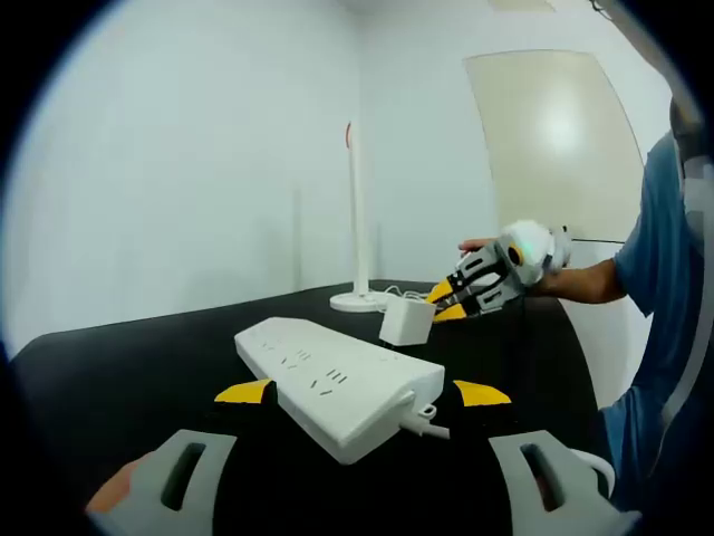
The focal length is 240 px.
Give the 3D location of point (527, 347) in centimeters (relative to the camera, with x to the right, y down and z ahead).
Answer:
(19.5, 8.6, 21.5)

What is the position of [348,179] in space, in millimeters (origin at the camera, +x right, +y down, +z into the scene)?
(-44, -367, 864)

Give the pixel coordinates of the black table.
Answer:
[134, 363]

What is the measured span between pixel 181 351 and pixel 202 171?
0.44m

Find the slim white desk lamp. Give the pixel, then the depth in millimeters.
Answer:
[356,223], 503 millimeters

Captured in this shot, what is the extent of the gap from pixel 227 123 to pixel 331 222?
48.8 cm

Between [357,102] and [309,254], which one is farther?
[357,102]

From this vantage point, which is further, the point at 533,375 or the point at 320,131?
the point at 320,131

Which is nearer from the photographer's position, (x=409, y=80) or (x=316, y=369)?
(x=316, y=369)

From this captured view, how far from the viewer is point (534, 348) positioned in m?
0.21

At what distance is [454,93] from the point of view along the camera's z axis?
63.1 centimetres

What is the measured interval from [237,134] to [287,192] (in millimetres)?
240

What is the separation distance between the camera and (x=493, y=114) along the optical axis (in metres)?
0.57

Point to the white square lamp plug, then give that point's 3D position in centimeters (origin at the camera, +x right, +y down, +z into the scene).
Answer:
(406, 322), at (4.9, 5.0, 24.0)

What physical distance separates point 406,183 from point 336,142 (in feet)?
1.03

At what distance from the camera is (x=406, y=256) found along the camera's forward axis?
85.9 cm

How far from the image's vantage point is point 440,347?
10.00 inches

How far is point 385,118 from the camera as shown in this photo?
0.82 meters

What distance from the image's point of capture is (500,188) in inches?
24.29

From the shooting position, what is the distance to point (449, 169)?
0.71 meters

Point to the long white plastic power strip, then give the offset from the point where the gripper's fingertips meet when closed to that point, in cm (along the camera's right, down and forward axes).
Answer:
(340, 384), offset (-0.9, 1.4, 0.2)
